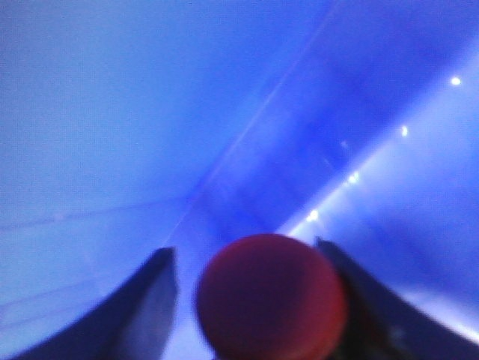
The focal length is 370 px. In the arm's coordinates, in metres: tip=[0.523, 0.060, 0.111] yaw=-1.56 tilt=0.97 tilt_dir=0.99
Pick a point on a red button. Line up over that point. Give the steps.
Red button: pixel (271, 295)
Where the gripper would land: (246, 272)
Gap right in the image ~ 0.022 m
Gap up in the image ~ -0.002 m
Image right, in the arm's axes = (cos(yaw), sin(yaw)) = (cos(-1.56), sin(-1.56)) = (0.011, -1.000)
Image up, in the arm's axes = (-sin(yaw), cos(yaw)) = (1.000, 0.011)
Move = gap right * image right + gap up * image up = 0.022 * (0.011, -1.000) + (-0.002) * (1.000, 0.011) = (-0.002, -0.022) m
Target = tip + move = (0.523, 0.060) + (-0.002, -0.022) = (0.521, 0.038) m
Distance to move = sqrt((-0.002)**2 + (-0.022)**2) = 0.022 m
Lined up already (within 0.02 m)? 0.022 >= 0.02, so no
